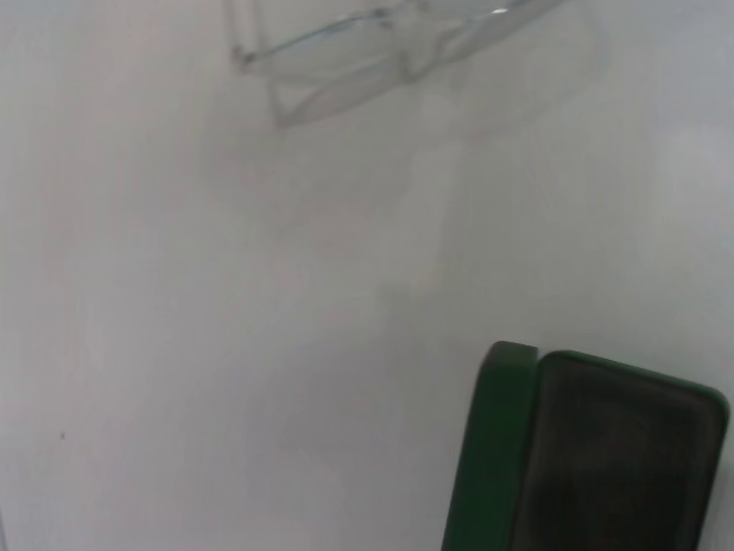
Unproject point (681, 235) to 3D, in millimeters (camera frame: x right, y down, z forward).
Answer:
(112, -14, 262)

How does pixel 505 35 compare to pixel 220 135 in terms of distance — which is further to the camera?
pixel 220 135

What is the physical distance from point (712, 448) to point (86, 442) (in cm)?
31.3

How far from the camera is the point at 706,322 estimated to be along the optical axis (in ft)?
0.845

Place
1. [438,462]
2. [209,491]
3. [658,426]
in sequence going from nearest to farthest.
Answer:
[658,426] → [438,462] → [209,491]

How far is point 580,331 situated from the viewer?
0.278 m

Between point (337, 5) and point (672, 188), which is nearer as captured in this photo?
point (672, 188)

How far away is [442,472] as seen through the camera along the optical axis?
0.304 m

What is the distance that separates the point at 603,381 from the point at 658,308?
3.4 centimetres

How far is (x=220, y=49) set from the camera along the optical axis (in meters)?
0.363

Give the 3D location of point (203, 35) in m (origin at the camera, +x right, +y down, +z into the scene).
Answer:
(-0.083, -0.122, 0.369)

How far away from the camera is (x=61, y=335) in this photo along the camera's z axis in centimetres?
41.1

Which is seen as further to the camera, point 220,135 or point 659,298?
point 220,135

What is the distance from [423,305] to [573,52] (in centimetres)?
11.6

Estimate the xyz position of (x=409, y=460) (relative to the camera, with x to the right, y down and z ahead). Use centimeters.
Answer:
(1.8, 7.9, 31.1)

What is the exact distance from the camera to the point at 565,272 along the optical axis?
281 millimetres

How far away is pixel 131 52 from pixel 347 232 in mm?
169

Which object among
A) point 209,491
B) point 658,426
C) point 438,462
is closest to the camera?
point 658,426

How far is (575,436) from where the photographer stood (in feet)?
0.867

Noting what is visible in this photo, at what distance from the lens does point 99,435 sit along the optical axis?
0.396 metres

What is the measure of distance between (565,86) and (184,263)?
0.203m

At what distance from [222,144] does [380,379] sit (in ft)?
0.469

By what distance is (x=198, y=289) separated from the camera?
366 millimetres
